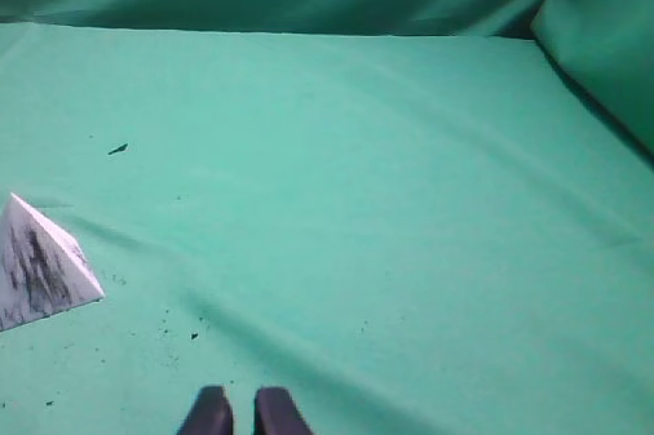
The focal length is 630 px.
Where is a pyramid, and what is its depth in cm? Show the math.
Location: (31, 271)
Opposite edges: (9, 198), (47, 315)
Size in the image = sqrt((47 - 9)^2 + (315 - 198)^2) = 123 px
Physical size: about 6.3 cm
Depth = focal length * physical size / size in the image = 630 * 6.3 / 123 = 32.3 cm
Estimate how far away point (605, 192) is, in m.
0.418
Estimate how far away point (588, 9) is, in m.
0.576
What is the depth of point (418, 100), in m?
0.531
